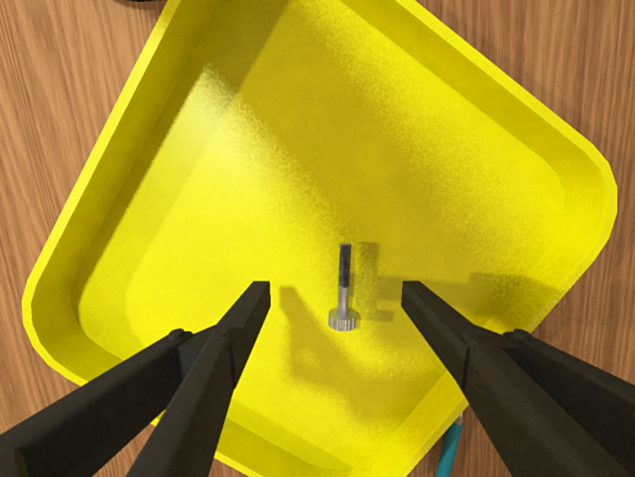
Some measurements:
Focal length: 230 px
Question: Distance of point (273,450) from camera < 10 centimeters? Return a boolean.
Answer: False

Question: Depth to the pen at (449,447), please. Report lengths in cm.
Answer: It's roughly 18.1 centimeters from the lens.

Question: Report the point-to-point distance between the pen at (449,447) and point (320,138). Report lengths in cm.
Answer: It comes to 24.8 centimeters.

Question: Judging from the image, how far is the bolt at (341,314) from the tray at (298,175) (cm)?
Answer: Best guess: 9.6 centimeters.

